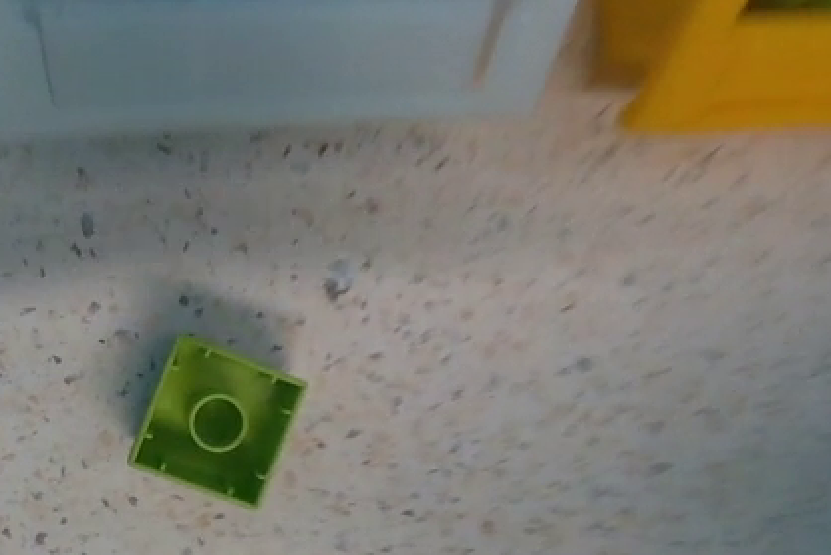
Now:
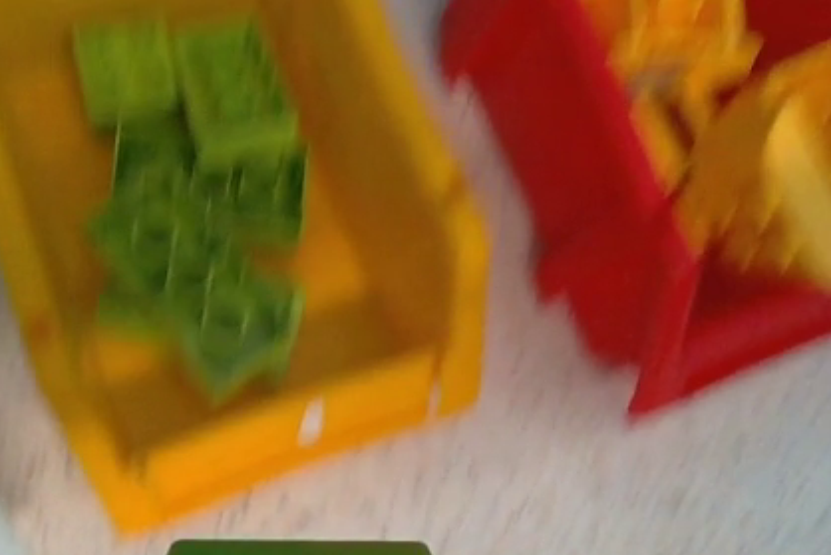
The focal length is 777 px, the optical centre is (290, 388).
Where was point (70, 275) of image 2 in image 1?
out of view
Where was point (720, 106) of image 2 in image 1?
out of view
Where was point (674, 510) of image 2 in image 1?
out of view
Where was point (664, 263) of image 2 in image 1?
out of view
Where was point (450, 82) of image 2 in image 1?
out of view
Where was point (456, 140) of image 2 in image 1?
out of view
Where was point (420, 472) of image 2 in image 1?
out of view
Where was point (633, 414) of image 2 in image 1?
out of view
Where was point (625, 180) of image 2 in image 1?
out of view
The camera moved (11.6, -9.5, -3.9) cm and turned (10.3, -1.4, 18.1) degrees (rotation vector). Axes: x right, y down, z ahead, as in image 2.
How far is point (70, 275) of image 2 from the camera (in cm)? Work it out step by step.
In image 1: out of view, so can't triangulate
Depth by eye ≈ 26.0 cm
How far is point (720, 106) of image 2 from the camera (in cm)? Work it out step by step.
In image 1: out of view, so can't triangulate
Depth by eye ≈ 26.8 cm
